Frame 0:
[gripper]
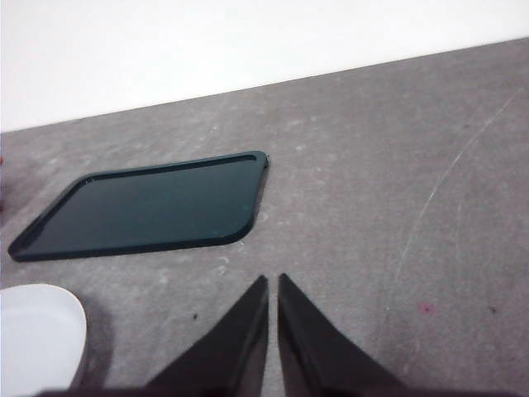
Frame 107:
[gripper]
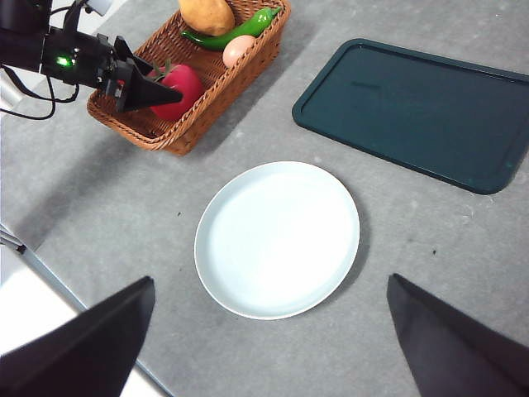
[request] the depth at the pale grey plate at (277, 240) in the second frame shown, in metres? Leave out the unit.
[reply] 0.413
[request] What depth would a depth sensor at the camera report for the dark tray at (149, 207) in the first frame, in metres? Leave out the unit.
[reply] 0.412
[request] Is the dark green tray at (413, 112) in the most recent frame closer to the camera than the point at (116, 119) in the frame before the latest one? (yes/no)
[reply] Yes
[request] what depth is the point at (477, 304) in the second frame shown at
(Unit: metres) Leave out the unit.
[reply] 0.331
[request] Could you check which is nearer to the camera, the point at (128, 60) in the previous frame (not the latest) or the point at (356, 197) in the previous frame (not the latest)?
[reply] point at (356, 197) in the previous frame (not the latest)
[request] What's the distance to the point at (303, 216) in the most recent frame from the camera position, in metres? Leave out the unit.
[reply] 0.418
